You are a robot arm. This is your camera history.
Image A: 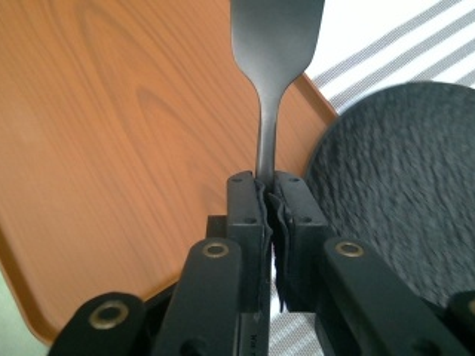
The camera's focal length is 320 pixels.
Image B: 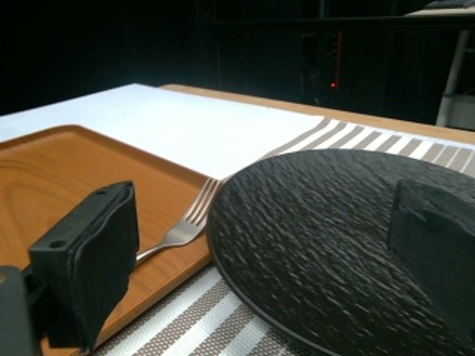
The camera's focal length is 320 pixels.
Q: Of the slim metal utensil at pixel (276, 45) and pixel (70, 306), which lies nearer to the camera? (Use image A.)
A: The slim metal utensil at pixel (276, 45)
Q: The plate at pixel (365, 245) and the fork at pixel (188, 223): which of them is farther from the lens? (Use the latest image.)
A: The fork
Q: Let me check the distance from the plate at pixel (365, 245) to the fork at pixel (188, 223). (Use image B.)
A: About 5.2 inches
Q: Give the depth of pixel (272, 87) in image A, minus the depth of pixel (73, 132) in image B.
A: -14.6 inches
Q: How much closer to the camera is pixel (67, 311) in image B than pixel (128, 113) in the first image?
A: 7.8 inches
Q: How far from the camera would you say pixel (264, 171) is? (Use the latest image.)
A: About 10.6 inches
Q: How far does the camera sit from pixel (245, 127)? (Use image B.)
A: About 18.0 inches
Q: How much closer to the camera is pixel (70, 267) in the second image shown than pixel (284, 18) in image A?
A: 1.2 inches
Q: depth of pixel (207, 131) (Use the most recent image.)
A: About 17.7 inches
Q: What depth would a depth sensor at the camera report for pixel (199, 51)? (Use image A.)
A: About 10.9 inches
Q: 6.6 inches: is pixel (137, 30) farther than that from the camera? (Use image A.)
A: Yes
